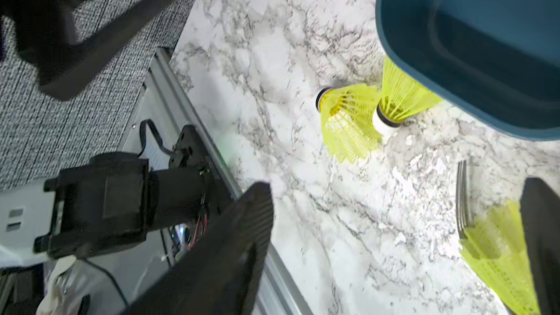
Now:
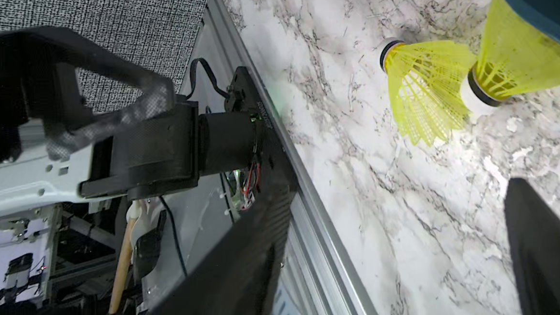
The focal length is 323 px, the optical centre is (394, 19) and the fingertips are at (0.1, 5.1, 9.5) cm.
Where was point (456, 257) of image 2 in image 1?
[376, 250]
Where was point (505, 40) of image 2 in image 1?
[392, 80]
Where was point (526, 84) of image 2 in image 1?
[408, 108]
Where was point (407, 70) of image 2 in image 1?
[335, 108]
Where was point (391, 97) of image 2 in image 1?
[323, 132]
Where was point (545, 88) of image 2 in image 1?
[424, 111]
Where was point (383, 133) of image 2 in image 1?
[320, 164]
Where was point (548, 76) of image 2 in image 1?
[419, 102]
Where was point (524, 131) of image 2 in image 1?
[416, 144]
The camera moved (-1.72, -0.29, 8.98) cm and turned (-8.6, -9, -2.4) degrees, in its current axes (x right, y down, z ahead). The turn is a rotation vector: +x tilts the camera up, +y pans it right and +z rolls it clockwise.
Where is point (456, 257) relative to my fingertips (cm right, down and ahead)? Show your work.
In image 1: (376, 250)
Lens distortion: small
With the camera's turn undone = (376, 250) rotated by (8.6, 9, 2.4) degrees = (418, 184)
Disparity in y = 184 − 257 = -73 px
Pixels from centre = 184 − 19 = 165 px
Depth = (focal length × move down − pixels from centre × move ahead) ÷ disparity = (323 × (-0.29) − 165 × 8.98) ÷ (-73) = (-93.67 − 1481.7) ÷ (-73) = -1575.37 ÷ (-73) = 21.6 cm
Right of the camera ≈ 4.2 cm
Down from the camera ≈ 14.9 cm
Offset = (right, down, depth) − fingertips = (4.2, 14.9, 21.6) − (0.1, 5.1, 9.5) = (4.1, 9.8, 12.1) cm
Between the fingers? no
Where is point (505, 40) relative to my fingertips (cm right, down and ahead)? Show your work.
In image 1: (392, 80)
Lens distortion: small
With the camera's turn undone = (392, 80) rotated by (8.6, 9, 2.4) degrees = (441, 32)
Disparity in x = 441 − 505 = -64 px
Pixels from centre = 441 − 394 = 47 px
Depth = (focal length × move right − pixels from centre × move ahead) ÷ disparity = (323 × (-1.72) − 47 × 8.98) ÷ (-64) = (-555.56 − 422.06) ÷ (-64) = -977.62 ÷ (-64) = 15.3 cm
Right of the camera = (x − centre x) × depth ÷ focal length = (505 − 394) × 15.3 ÷ 323 = 5.3 cm
Down from the camera = (y − centre y) × depth ÷ focal length = (40 − 19) × 15.3 ÷ 323 = 1.0 cm
Offset = (right, down, depth) − fingertips = (5.3, 1.0, 15.3) − (0.1, 5.1, 9.5) = (5.2, -4.1, 5.8) cm
Between the fingers? no
